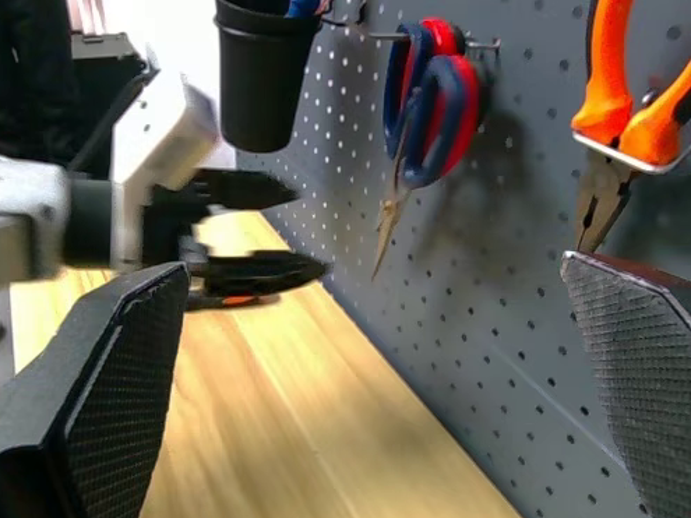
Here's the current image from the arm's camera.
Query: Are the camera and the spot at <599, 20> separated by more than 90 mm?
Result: yes
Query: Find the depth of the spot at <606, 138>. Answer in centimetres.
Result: 21.9 cm
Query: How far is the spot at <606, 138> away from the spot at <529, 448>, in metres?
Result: 0.231 m
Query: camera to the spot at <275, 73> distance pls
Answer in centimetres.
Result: 40.7 cm
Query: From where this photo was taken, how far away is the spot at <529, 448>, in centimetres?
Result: 37.1 cm
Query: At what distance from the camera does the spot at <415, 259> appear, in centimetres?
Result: 43.4 cm
